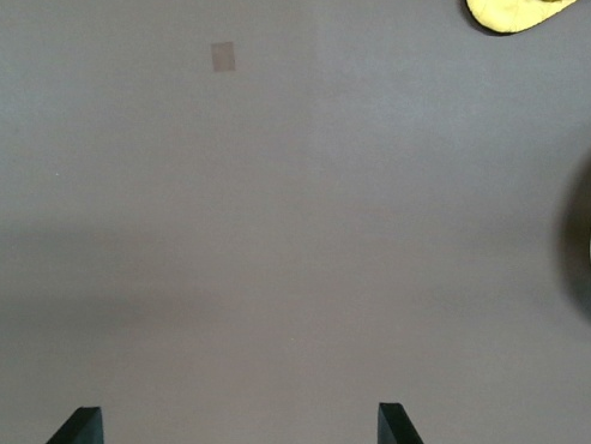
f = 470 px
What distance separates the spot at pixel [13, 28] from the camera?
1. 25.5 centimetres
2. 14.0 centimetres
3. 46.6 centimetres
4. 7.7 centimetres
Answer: 3. 46.6 centimetres
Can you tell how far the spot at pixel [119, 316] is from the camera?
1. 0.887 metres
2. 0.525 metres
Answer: 2. 0.525 metres
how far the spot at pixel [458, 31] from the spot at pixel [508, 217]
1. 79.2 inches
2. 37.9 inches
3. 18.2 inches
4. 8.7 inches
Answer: 4. 8.7 inches
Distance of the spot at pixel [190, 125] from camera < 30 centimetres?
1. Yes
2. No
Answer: 2. No
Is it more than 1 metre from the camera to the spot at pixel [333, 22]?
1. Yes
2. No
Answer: 2. No
